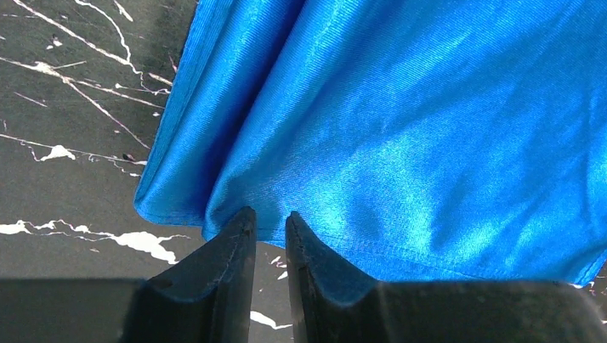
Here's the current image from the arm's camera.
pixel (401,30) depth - 5.5 in.
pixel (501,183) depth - 7.6 in.
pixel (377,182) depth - 6.8 in.
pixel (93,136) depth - 5.1 in.
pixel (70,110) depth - 4.8 in.
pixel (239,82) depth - 5.0 in.
